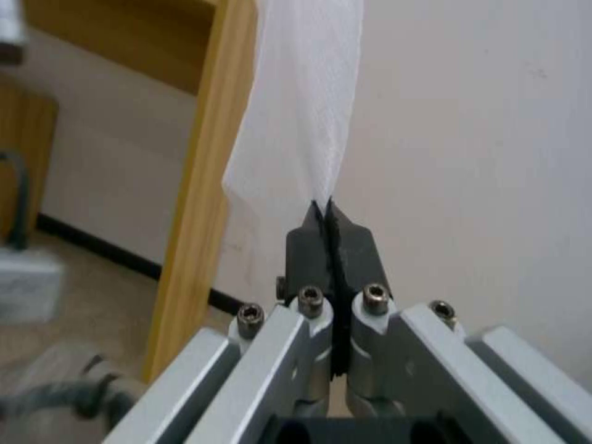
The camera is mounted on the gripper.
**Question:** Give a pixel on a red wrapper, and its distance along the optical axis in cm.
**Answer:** red wrapper not visible

**Question:** Could you estimate how far the thin white fabric is from the camera, in cm? Digits only.
**Answer:** 14.0

